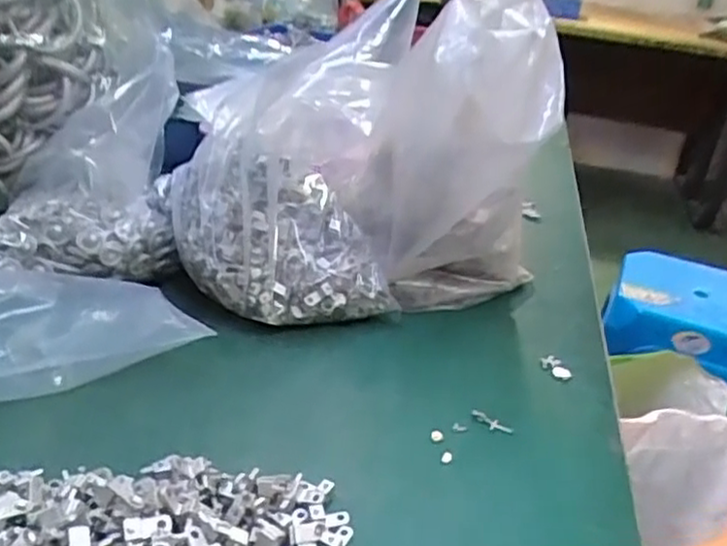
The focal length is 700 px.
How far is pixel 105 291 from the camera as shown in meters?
0.555

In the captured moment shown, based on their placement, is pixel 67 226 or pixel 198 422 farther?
pixel 67 226

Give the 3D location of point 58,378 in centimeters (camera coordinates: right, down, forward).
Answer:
(-19.9, 6.9, 46.2)

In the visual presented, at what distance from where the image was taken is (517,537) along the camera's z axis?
415 mm

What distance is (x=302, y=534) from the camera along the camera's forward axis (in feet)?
1.257

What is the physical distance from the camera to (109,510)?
35.8 cm

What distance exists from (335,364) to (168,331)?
0.126 metres

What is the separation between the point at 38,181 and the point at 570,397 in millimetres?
487

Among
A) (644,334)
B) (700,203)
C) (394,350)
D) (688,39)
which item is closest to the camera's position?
(394,350)

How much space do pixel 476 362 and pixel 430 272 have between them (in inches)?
3.77

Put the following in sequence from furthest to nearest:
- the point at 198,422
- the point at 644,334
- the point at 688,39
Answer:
1. the point at 688,39
2. the point at 644,334
3. the point at 198,422

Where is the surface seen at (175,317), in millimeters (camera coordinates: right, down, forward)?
(-137, 32, 511)

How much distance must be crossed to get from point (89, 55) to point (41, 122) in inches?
3.06

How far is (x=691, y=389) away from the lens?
0.750 metres

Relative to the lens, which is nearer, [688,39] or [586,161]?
[688,39]

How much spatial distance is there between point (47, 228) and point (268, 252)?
180 mm

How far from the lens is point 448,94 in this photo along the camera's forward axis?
0.521 m

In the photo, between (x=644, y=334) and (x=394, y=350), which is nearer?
(x=394, y=350)

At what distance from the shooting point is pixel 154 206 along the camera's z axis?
628 mm

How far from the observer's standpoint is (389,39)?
0.522 m

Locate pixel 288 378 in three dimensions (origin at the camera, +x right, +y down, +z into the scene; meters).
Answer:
(-0.055, 0.078, 0.519)

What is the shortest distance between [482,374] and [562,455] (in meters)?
0.096

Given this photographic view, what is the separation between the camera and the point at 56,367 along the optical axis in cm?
46.0
